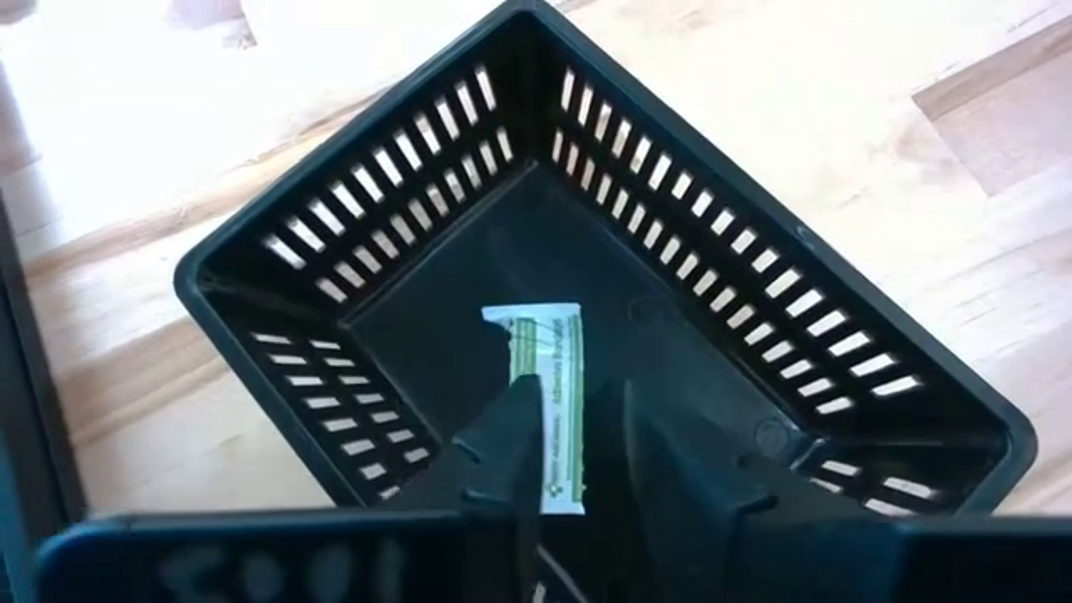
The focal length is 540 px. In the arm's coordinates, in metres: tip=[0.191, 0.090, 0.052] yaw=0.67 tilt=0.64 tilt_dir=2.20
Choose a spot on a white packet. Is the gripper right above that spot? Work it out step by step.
White packet: pixel (541, 325)
Spot straight below the gripper: (570, 421)
Offset right in the picture ~ -0.008 m
Offset up in the picture ~ 0.028 m
Picture right, in the arm's axes = (cos(yaw), sin(yaw)) = (cos(0.67), sin(0.67)) = (0.784, 0.621)
Picture up, in the arm's axes = (-sin(yaw), cos(yaw)) = (-0.621, 0.784)
Move = offset right * picture right + offset up * picture up = -0.008 * (0.784, 0.621) + 0.028 * (-0.621, 0.784) = (-0.024, 0.017) m
New position = tip + move = (0.191, 0.090) + (-0.024, 0.017) = (0.167, 0.107) m
Length of the move = sqrt((-0.024)**2 + 0.017**2) = 0.029 m
Lined up (within 0.02 m)? 0.029 >= 0.02, so no
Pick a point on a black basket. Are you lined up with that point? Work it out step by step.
Black basket: pixel (520, 186)
Spot straight below the gripper: (570, 421)
Offset right in the picture ~ -0.015 m
Offset up in the picture ~ 0.076 m
Picture right, in the arm's axes = (cos(yaw), sin(yaw)) = (cos(0.67), sin(0.67)) = (0.784, 0.621)
Picture up, in the arm's axes = (-sin(yaw), cos(yaw)) = (-0.621, 0.784)
Move = offset right * picture right + offset up * picture up = -0.015 * (0.784, 0.621) + 0.076 * (-0.621, 0.784) = (-0.059, 0.050) m
New position = tip + move = (0.191, 0.090) + (-0.059, 0.050) = (0.132, 0.140) m
Length of the move = sqrt((-0.059)**2 + 0.050**2) = 0.077 m
Lined up (within 0.02 m)? 0.077 >= 0.02, so no
